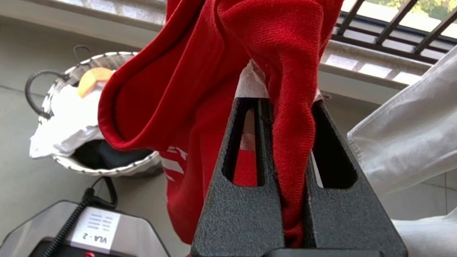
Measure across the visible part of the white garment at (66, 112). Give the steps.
Actual size ~ 19.3 cm
Endpoints: (66, 86), (66, 156)
Apparent size = 156 - 86 = 70 px
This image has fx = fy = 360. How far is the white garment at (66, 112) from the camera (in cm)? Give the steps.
Distance from the camera = focal length * actual size / apparent size = 360 * 19.3 / 70 = 99.3 cm
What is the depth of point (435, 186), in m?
1.168
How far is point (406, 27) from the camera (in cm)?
106.2
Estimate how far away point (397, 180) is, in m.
0.658
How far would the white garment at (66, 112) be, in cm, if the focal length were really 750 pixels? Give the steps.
Distance from the camera = focal length * actual size / apparent size = 750 * 19.3 / 70 = 206.8 cm
